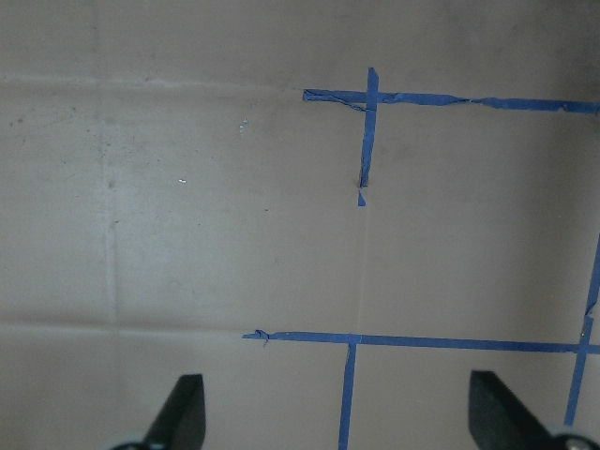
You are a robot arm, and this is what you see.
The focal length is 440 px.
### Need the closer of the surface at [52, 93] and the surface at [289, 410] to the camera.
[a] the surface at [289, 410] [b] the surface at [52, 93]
[b]

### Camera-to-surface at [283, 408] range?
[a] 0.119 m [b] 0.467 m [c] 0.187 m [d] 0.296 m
[b]

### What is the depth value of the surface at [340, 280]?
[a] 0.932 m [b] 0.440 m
[b]

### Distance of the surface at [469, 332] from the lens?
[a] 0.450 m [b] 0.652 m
[a]

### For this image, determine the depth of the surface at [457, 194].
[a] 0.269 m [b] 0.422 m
[b]

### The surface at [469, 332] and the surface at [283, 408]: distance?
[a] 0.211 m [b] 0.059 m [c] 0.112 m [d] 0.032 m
[a]

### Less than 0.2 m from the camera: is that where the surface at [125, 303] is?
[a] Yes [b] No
[b]

